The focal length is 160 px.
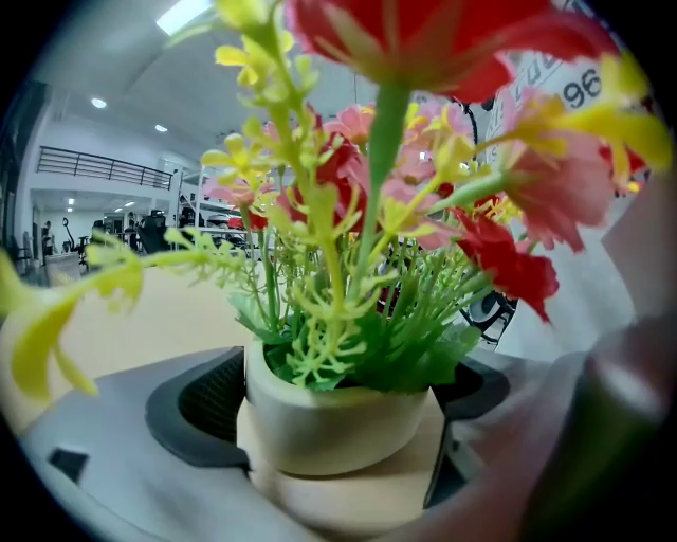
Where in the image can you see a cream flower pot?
(336,420)

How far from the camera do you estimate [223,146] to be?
2.352 metres
